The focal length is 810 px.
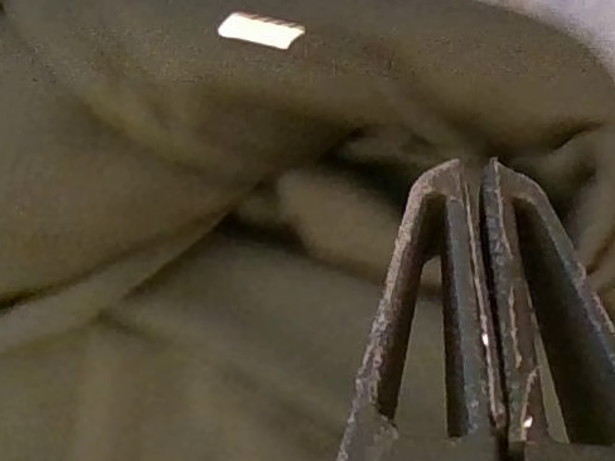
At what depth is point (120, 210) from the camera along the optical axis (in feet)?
0.897

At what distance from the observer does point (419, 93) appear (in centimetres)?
22.6

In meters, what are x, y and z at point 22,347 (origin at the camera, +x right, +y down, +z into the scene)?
(-0.106, 0.044, 0.318)

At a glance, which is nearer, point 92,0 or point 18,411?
point 92,0

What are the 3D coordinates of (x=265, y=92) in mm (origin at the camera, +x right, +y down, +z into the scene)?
(-11, -39, 232)

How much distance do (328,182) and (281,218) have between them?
0.025 m

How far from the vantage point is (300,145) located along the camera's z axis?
26.1 cm

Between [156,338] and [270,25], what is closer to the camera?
[270,25]

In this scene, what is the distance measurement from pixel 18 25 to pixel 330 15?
102mm

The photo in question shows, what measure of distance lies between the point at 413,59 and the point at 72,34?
102mm

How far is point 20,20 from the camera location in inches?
10.05

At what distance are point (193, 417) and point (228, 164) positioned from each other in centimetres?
10.4

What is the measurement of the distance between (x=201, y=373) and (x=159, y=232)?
0.056 metres

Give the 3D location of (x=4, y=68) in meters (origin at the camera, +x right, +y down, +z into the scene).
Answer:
(-0.096, -0.052, 0.270)

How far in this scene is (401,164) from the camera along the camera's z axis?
0.268 meters

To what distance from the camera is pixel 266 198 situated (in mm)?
287

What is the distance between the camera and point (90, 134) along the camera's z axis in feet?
0.857

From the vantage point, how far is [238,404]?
29.7cm

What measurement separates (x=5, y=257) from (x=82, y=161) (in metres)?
0.046

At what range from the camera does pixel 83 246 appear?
0.280 meters

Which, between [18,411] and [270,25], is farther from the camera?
[18,411]
